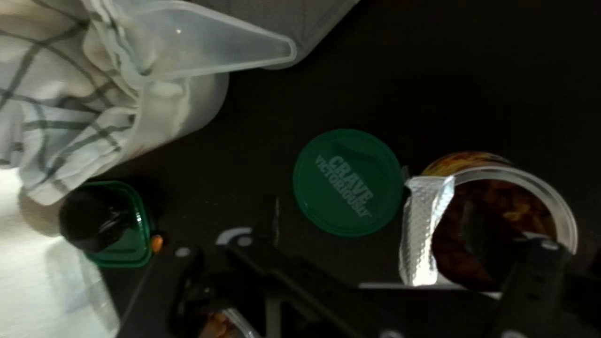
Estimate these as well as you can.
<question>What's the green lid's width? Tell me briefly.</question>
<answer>Approximately 3.4 inches.</answer>
